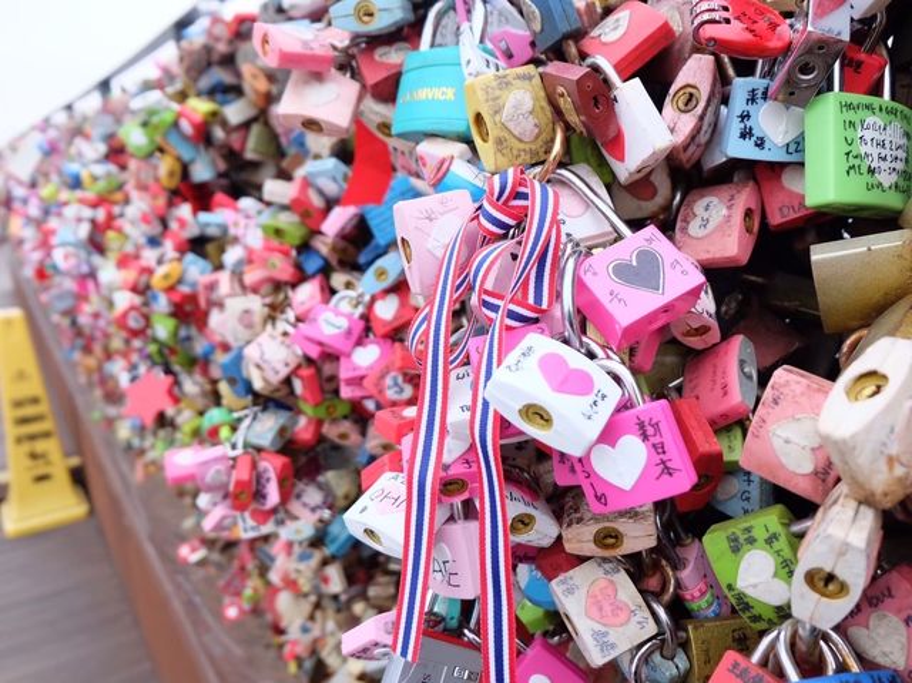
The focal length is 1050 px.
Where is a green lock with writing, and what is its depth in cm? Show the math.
Location: (755, 563)
Opposite edges: (748, 515), (765, 628)
Apparent span = sqrt((765 - 748)^2 + (628 - 515)^2) = 114 px
Real span ≈ 4.4 cm
Distance from the camera = focal length * real span / apparent span = 1050 * 4.4 / 114 = 40.5 cm
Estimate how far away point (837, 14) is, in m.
0.396
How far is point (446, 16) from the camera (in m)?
0.551
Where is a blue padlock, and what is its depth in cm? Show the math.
Location: (761, 124)
Opposite edges: (730, 94), (800, 161)
Apparent span = sqrt((800 - 730)^2 + (161 - 94)^2) = 97 px
Real span ≈ 3.9 cm
Distance from the camera = focal length * real span / apparent span = 1050 * 3.9 / 97 = 42.2 cm
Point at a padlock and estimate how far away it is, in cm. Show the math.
Location: (636, 454)
Opposite edges: (629, 506), (631, 374)
Apparent span = sqrt((631 - 629)^2 + (506 - 374)^2) = 132 px
Real span ≈ 4.9 cm
Distance from the camera = focal length * real span / apparent span = 1050 * 4.9 / 132 = 39.0 cm
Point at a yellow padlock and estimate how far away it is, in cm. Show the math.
Location: (510, 119)
Opposite edges: (502, 72), (517, 164)
Apparent span = sqrt((517 - 502)^2 + (164 - 72)^2) = 93 px
Real span ≈ 4.1 cm
Distance from the camera = focal length * real span / apparent span = 1050 * 4.1 / 93 = 46.3 cm
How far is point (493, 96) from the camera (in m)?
0.453
